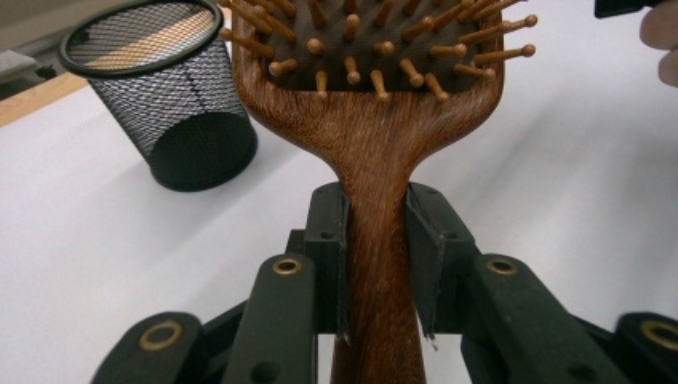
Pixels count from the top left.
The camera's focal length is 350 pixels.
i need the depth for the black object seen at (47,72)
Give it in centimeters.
150.6 cm

